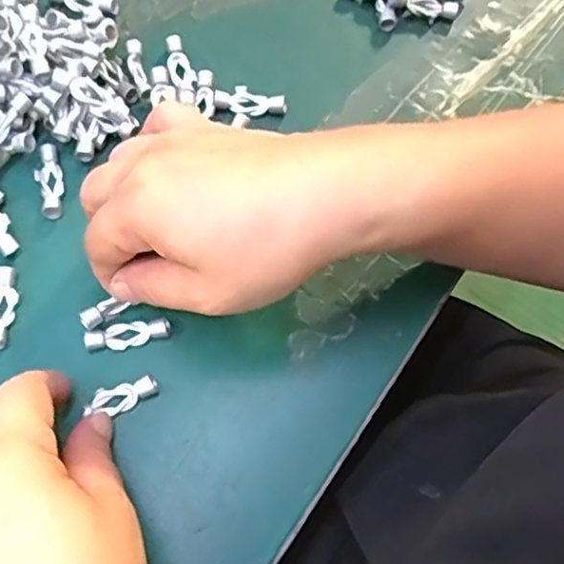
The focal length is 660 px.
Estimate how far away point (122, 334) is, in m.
0.29
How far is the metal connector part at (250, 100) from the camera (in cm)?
33.8
